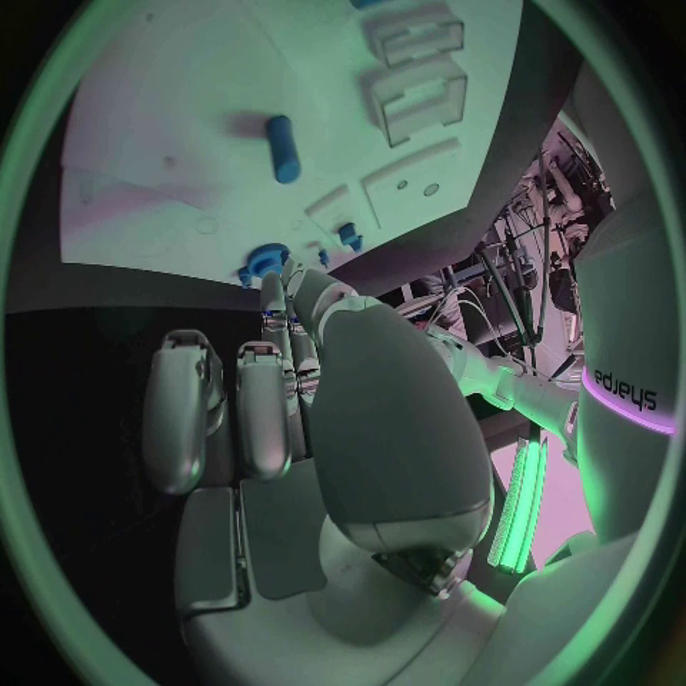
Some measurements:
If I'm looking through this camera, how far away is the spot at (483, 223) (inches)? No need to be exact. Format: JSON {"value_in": 14}
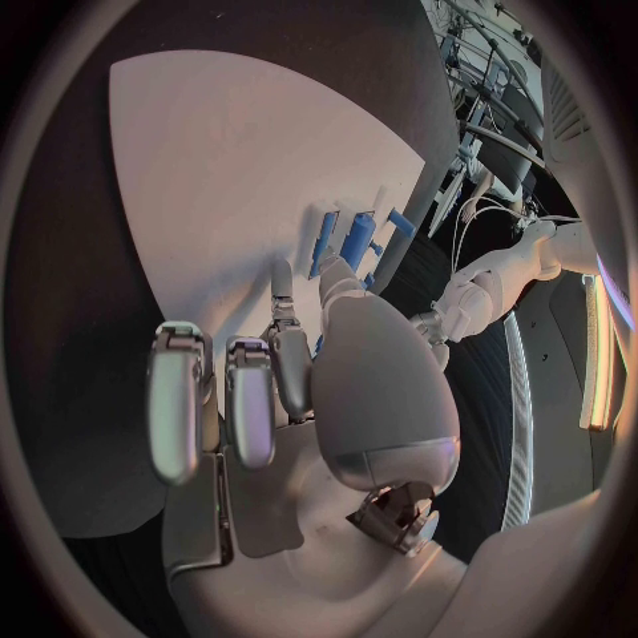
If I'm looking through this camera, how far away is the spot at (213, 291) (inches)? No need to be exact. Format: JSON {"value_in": 4}
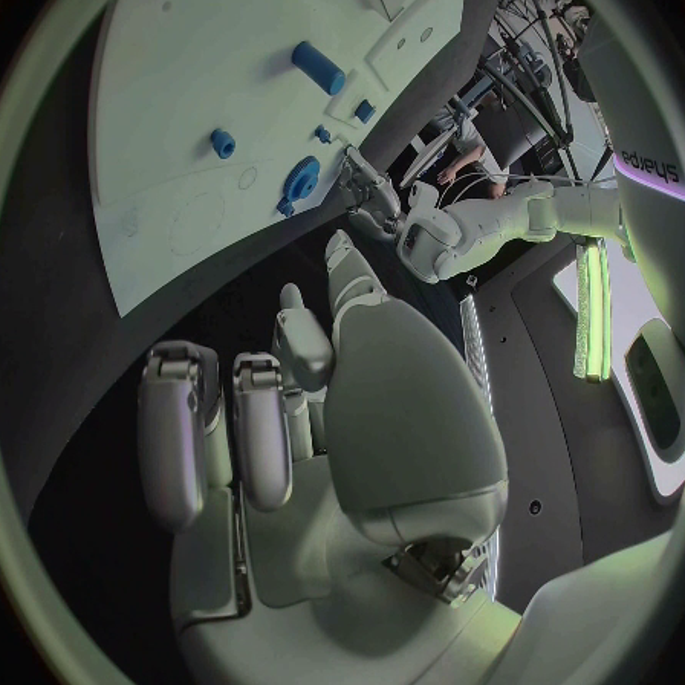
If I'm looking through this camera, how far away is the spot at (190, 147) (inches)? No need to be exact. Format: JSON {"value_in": 3}
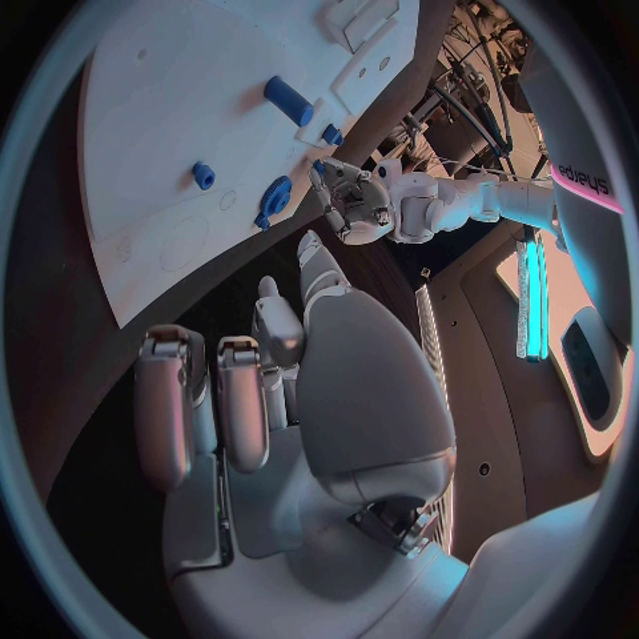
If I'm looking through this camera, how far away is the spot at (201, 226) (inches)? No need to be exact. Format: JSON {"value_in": 7}
